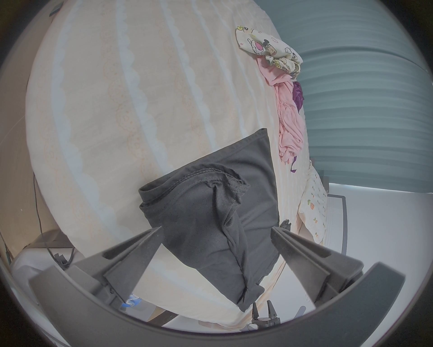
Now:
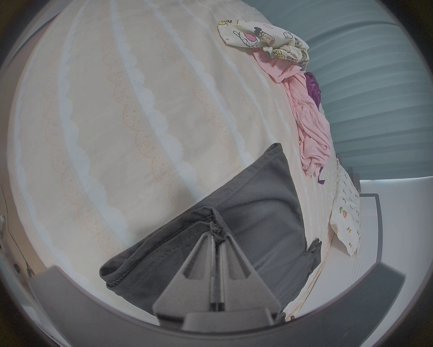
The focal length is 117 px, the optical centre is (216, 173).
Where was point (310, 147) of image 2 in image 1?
[287, 138]
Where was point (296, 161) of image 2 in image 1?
[275, 147]
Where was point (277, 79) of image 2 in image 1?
[270, 82]
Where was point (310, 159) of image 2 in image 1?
[286, 148]
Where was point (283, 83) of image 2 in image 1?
[275, 86]
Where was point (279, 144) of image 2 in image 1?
[265, 129]
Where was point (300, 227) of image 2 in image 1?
[274, 199]
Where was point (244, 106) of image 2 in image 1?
[246, 97]
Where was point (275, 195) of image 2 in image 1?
[259, 164]
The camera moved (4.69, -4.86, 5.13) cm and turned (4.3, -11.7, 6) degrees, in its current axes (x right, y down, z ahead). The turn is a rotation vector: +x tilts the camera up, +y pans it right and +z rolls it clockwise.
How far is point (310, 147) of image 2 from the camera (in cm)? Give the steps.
Same point in image 1: (287, 138)
Lens distortion: too large to triangulate
Depth ≈ 23.0 cm
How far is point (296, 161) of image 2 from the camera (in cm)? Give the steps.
Same point in image 1: (275, 147)
Lens distortion: too large to triangulate
Depth ≈ 23.1 cm
